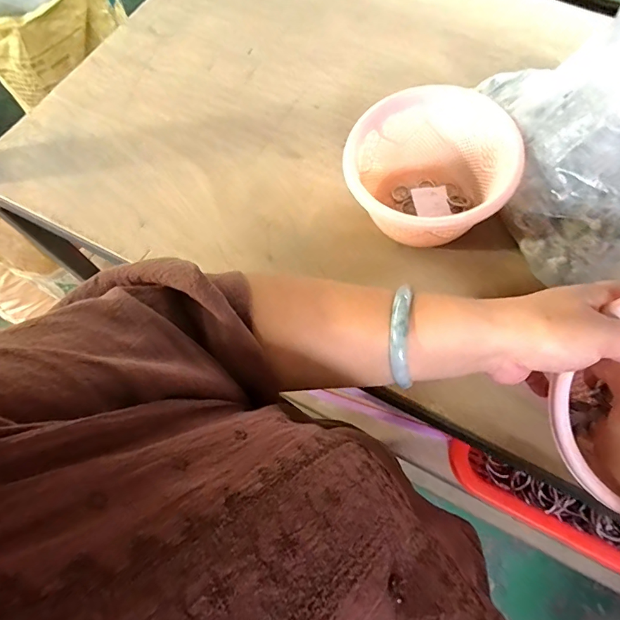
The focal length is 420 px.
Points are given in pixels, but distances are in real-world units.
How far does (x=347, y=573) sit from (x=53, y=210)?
45.2cm

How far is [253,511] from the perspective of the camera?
0.167 metres

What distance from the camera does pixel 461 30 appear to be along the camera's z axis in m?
0.558

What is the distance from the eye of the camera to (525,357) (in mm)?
248

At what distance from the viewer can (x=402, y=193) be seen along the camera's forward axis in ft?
1.476

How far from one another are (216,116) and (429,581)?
0.501m

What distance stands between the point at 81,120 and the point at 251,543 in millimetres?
514

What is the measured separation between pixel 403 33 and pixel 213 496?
614 millimetres

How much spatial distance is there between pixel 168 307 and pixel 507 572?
117.5cm

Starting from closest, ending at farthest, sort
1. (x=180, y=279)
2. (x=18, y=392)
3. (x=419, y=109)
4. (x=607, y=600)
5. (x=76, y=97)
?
1. (x=18, y=392)
2. (x=180, y=279)
3. (x=419, y=109)
4. (x=76, y=97)
5. (x=607, y=600)

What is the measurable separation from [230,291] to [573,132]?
0.298m

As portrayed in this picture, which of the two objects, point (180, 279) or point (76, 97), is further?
point (76, 97)

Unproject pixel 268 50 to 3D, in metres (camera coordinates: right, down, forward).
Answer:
(-0.054, -0.335, 0.541)

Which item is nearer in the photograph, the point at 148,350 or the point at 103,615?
the point at 103,615

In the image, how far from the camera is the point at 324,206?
1.485 ft

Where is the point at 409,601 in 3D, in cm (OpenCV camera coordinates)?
(4.3, 12.5, 18.0)

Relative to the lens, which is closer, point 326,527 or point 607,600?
point 326,527

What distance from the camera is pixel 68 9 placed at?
2.586 ft

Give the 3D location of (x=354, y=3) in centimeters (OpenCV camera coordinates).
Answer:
(6.0, -42.0, 57.5)

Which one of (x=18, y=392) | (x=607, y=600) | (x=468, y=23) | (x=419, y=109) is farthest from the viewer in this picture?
(x=607, y=600)

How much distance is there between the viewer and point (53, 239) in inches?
20.17

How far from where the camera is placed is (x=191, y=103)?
1.670ft

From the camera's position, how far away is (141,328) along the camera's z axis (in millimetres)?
229
